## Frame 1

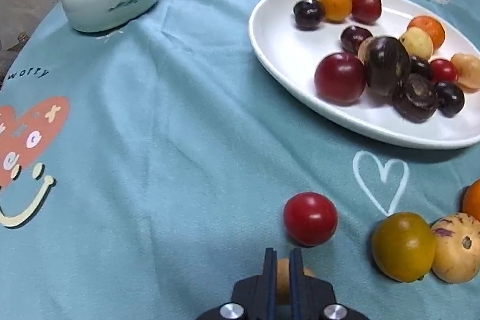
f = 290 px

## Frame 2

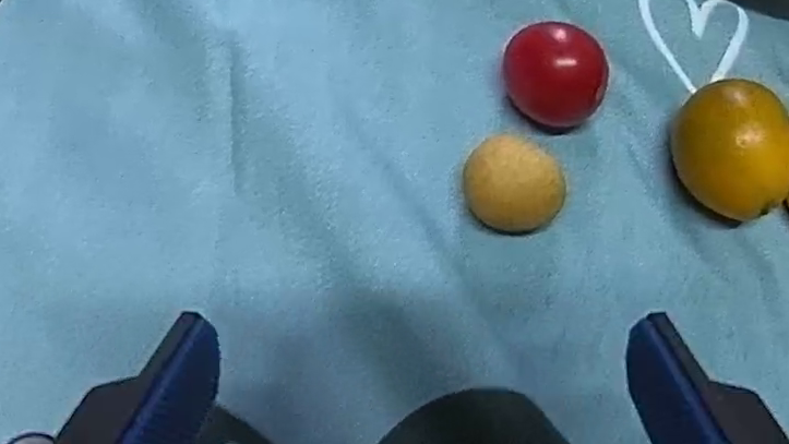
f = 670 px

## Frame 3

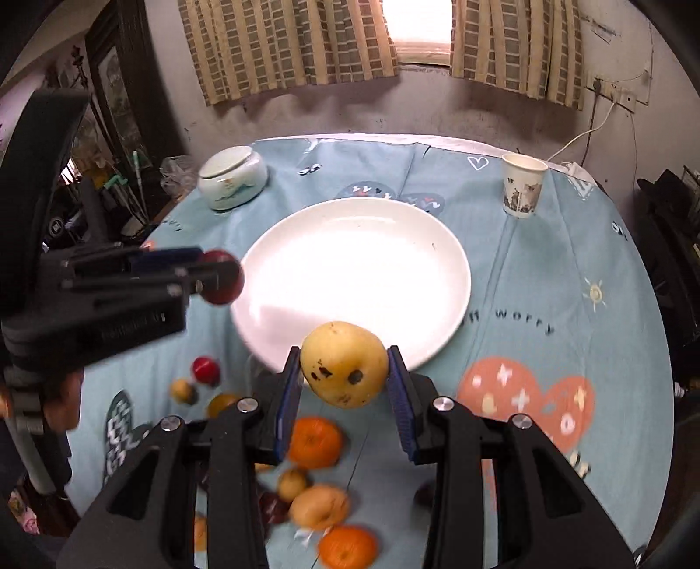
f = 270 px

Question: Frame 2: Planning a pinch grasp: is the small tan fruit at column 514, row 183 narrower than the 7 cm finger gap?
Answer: yes

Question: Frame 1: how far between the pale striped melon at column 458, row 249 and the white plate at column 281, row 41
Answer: 22.4 cm

